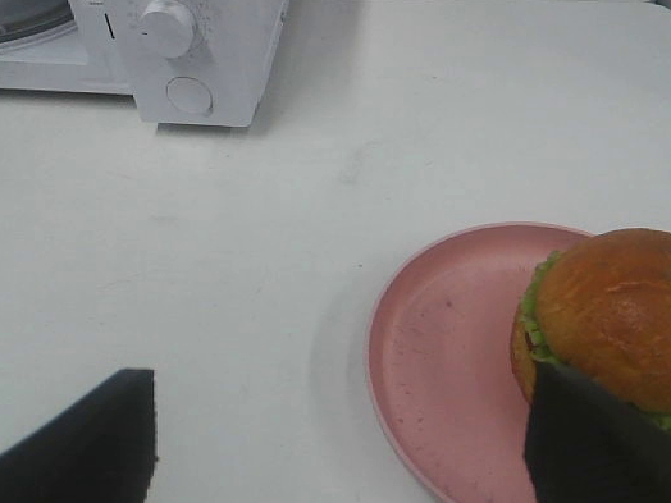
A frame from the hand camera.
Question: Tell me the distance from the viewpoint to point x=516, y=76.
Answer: Maybe 0.596m.

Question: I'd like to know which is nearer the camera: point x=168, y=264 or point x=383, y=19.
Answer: Pretty sure it's point x=168, y=264.

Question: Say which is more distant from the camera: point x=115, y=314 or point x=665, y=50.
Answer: My answer is point x=665, y=50.

